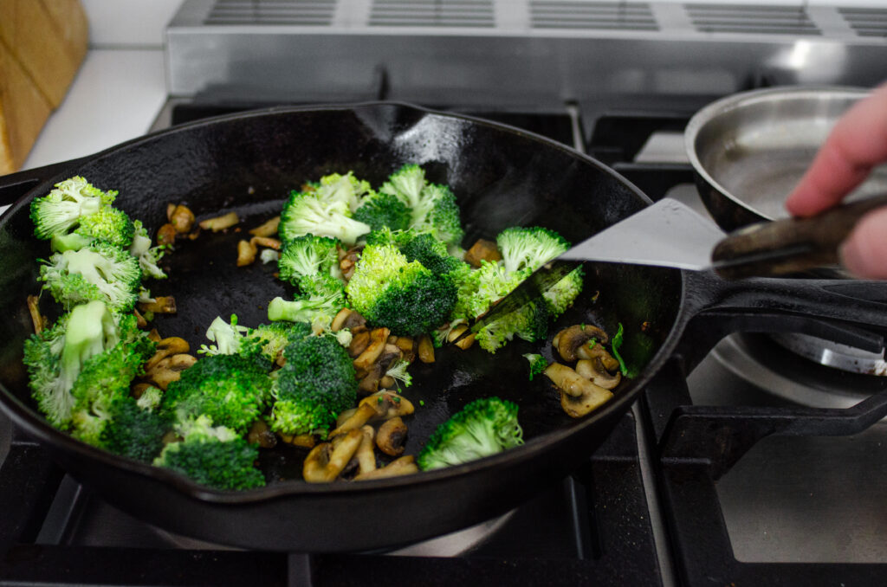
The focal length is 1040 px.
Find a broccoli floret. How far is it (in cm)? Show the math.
Location: (67, 358)
Edge pixels: (39, 407), (99, 301)
Span in the image = √((99 − 39)² + (407 − 301)²) = 122 px
Physical span ≈ 5.5 cm
Distance from the camera = focal length × physical span / span in the image = 1040 × 5.5 / 122 = 46.9 cm
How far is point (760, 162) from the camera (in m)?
0.640
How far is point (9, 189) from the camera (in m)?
0.518
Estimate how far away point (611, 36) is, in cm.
68.1
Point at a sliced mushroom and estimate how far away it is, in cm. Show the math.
Location: (375, 410)
Edge pixels: (330, 433), (407, 399)
Span in the image = √((407 − 330)² + (433 − 399)²) = 84 px
Physical span ≈ 3.9 cm
Distance from the camera = focal length × physical span / span in the image = 1040 × 3.9 / 84 = 48.3 cm
